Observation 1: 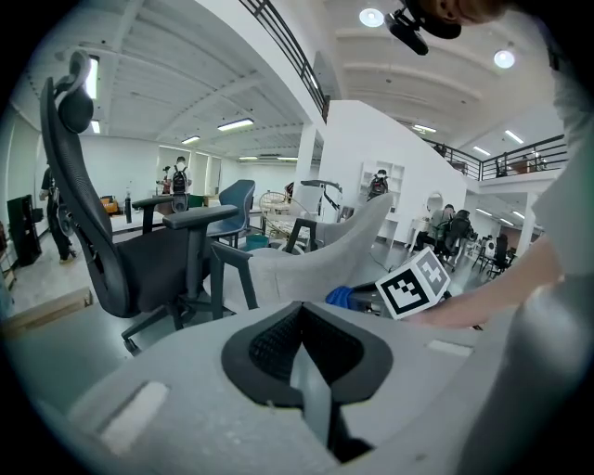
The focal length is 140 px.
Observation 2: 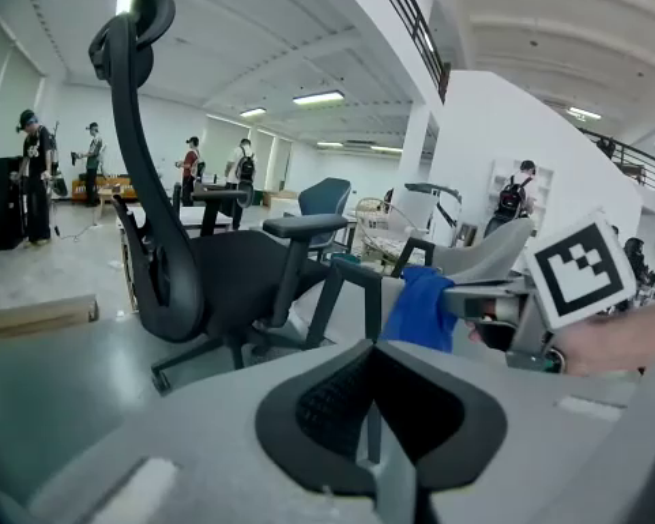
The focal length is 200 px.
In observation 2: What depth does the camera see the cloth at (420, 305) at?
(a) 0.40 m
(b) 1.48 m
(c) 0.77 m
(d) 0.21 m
d
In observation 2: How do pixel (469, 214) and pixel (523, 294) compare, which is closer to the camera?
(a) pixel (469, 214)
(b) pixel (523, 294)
b
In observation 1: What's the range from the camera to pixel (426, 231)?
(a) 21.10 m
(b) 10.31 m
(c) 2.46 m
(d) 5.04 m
c
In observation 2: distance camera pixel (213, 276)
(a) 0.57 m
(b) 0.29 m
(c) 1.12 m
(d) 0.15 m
a
